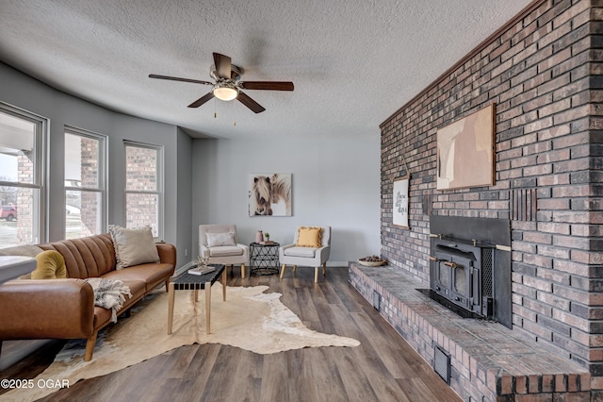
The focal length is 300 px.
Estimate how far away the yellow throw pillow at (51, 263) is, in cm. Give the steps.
Edges: (30, 274), (67, 274)
True size ≈ 31.1 cm
Apparent size = 67 − 30 = 37 px
Distance from the camera = focal length × true size ÷ apparent size = 300 × 31.1 ÷ 37 = 252.2 cm
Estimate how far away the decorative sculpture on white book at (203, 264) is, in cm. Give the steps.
Edges: (188, 269), (214, 269)
True size ≈ 28.8 cm
Apparent size = 214 − 188 = 26 px
Distance from the camera = focal length × true size ÷ apparent size = 300 × 28.8 ÷ 26 = 332.3 cm
